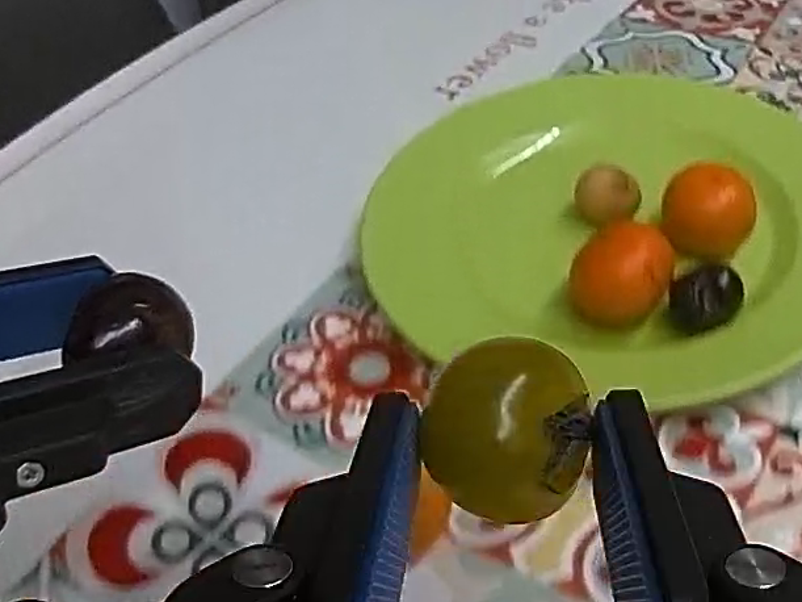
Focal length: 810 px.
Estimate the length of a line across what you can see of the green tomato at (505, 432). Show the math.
Physical size ≈ 2.9 cm
Endpoints: (500, 525), (511, 338)
Apparent size = √((511 − 500)² + (525 − 338)²) = 187 px
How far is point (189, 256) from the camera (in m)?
0.371
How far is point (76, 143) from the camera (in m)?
0.471
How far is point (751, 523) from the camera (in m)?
0.237
